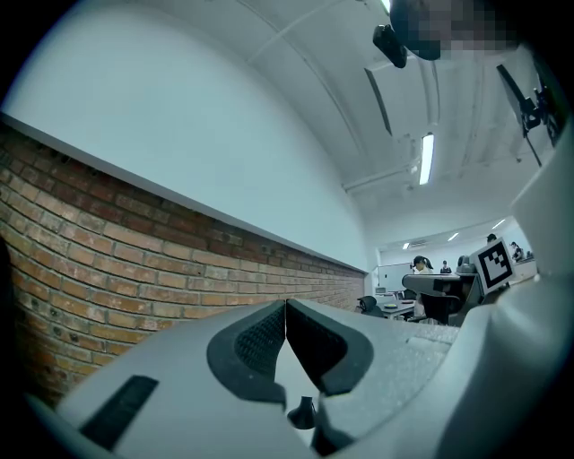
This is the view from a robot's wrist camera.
Which is further into the scene, the spot at pixel <250, 309> or the spot at pixel <222, 293>? Format: JSON
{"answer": "spot at pixel <222, 293>"}
In this picture, how far from the camera is the spot at pixel <165, 234> in m? Format: JSON
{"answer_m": 0.430}
How far do you reckon the spot at pixel <222, 293> is from the spot at pixel <250, 253> in m? Format: JSON
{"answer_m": 0.256}
